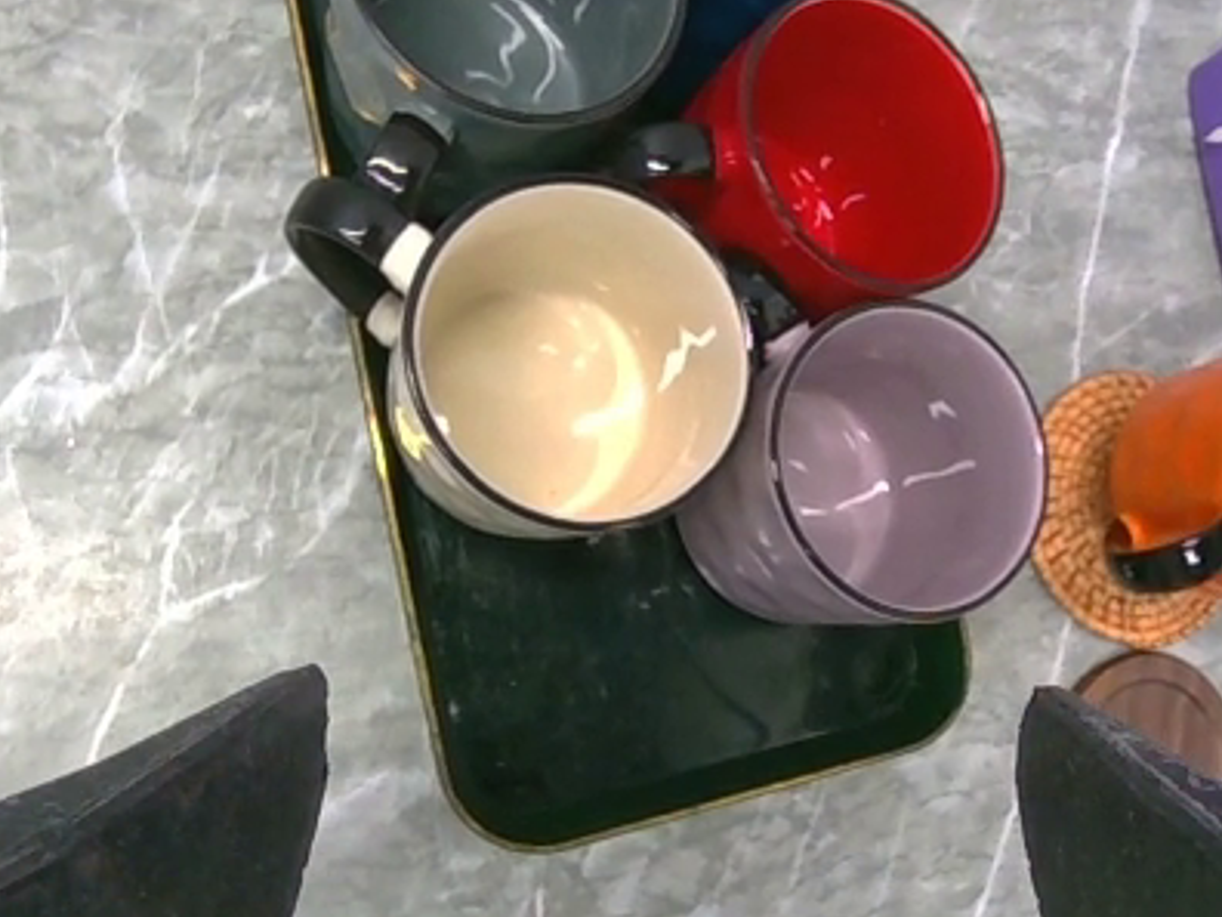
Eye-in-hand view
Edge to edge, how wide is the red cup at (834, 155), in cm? 9 cm
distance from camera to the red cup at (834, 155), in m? 0.39 m
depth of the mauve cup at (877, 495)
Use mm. 417 mm
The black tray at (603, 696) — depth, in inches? 15 in
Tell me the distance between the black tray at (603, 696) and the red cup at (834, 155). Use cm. 19 cm
